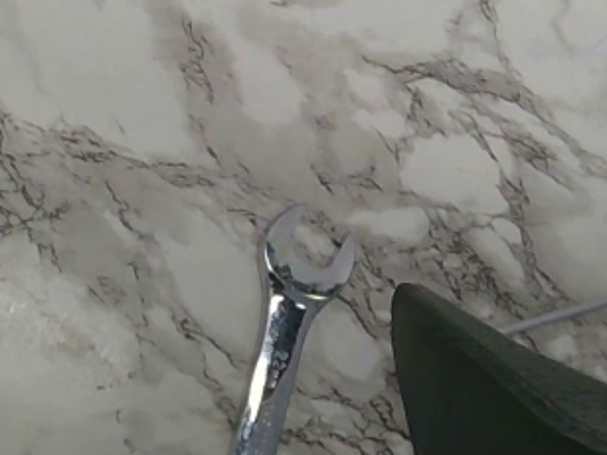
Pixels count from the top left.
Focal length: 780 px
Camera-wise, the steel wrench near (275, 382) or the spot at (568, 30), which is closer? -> The steel wrench near (275, 382) is closer.
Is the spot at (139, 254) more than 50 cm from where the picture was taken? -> No
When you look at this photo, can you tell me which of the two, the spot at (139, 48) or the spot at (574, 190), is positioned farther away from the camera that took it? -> The spot at (574, 190), by depth.
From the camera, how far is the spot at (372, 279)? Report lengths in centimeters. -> About 36.5 cm.
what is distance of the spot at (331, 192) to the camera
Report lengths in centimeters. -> Estimated at 36.6 cm.
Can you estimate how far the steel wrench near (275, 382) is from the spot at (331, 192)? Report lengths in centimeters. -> That's roughly 9.1 cm.
